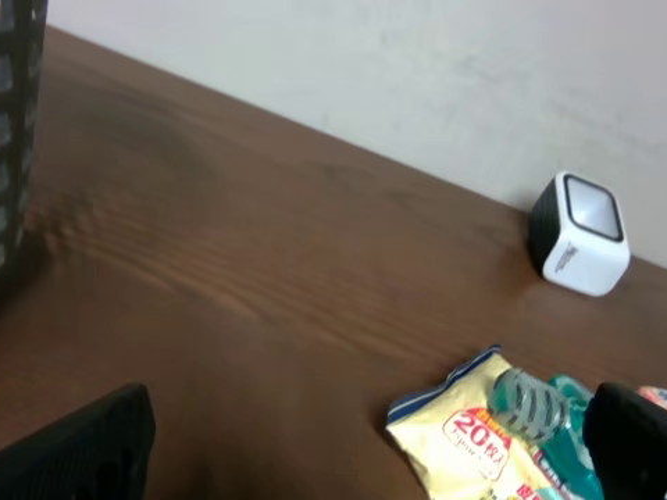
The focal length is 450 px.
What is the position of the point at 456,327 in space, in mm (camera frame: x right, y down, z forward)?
(104, 65, 373)

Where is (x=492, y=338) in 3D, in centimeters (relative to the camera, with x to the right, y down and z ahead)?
(13.6, 7.5, 37.7)

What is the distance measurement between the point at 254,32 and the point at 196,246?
0.319m

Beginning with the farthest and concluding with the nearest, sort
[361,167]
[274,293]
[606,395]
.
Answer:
[361,167] → [274,293] → [606,395]

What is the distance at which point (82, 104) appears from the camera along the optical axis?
1.478 ft

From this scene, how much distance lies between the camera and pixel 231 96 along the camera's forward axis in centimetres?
58.5

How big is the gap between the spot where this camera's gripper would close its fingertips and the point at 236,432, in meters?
0.174

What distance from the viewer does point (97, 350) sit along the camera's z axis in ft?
0.848

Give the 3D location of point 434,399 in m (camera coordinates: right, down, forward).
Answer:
(0.060, 0.088, 0.263)

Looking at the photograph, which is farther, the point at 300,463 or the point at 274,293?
the point at 274,293

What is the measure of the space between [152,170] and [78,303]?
164 millimetres

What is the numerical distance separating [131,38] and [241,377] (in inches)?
18.94

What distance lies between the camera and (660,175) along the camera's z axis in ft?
1.833

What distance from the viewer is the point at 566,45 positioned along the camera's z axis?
0.497 metres

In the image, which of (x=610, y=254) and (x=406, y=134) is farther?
(x=406, y=134)

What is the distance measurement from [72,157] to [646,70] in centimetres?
60.4

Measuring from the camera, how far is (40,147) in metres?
0.380

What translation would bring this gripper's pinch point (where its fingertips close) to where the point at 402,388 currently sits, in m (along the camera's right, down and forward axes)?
(0.042, 0.060, 0.210)

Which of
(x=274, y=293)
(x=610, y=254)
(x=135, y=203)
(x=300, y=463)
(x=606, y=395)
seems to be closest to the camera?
(x=606, y=395)

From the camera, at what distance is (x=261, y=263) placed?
0.359 metres

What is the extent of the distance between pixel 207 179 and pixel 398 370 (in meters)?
0.244

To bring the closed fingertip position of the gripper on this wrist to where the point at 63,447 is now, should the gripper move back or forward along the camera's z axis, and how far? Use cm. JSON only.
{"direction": "back", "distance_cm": 2.2}

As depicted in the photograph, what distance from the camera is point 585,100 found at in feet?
1.723

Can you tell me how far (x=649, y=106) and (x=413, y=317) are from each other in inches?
16.50

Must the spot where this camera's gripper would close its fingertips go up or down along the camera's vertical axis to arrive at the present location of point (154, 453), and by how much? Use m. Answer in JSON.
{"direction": "down", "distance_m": 0.066}

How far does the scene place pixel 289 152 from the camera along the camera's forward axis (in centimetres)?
51.7
